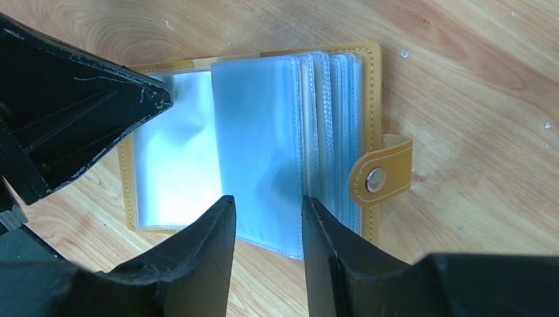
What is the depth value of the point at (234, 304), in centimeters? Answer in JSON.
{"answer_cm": 21.8}
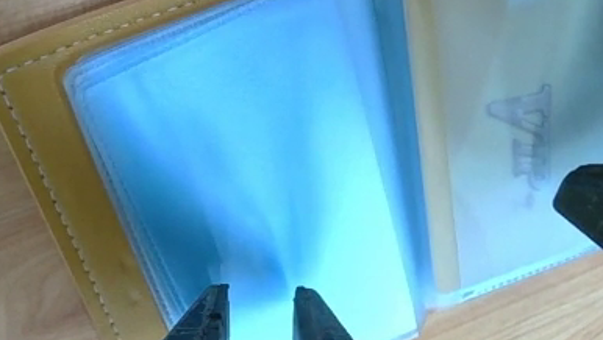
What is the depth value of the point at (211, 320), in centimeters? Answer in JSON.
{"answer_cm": 11.7}
